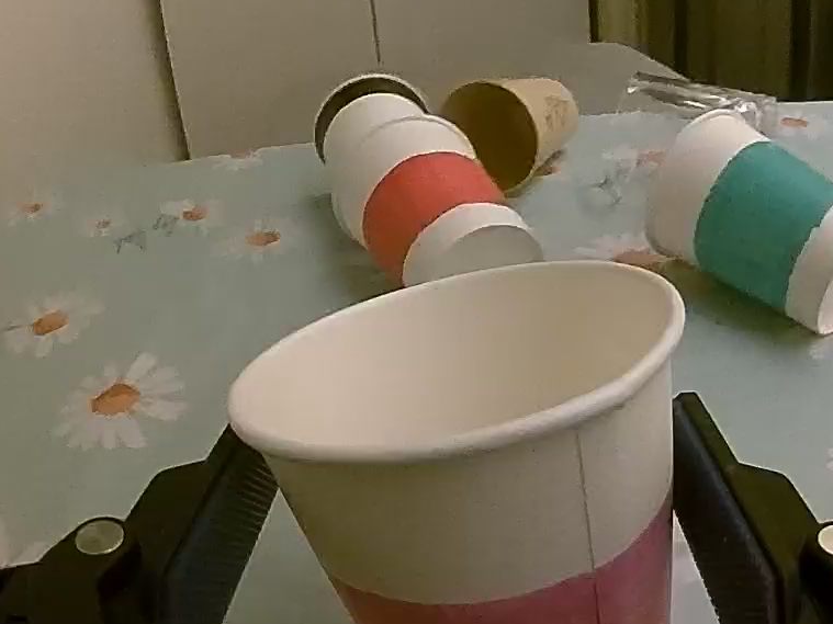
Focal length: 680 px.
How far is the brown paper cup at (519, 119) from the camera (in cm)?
39.6
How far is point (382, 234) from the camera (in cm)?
28.0
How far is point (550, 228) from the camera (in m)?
0.360
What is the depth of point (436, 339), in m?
0.124
